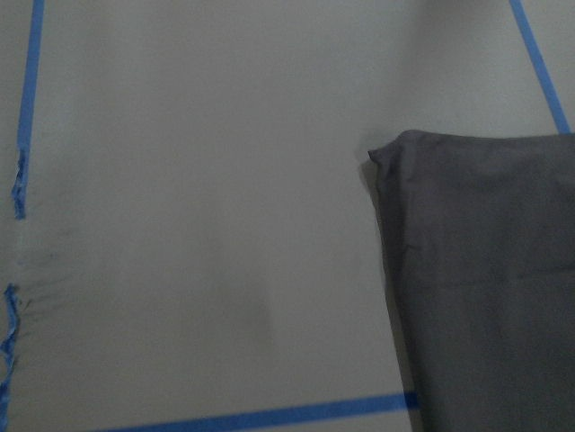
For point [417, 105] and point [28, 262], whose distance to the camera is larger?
Point [417, 105].
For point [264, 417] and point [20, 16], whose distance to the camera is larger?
Point [20, 16].
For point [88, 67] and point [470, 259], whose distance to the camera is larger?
Point [88, 67].
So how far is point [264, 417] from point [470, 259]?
Approximately 16.4 centimetres.
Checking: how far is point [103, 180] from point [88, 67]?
Approximately 9.9 centimetres.
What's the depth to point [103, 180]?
Approximately 29.2 centimetres.
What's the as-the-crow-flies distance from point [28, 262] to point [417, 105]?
Approximately 29.4 centimetres.
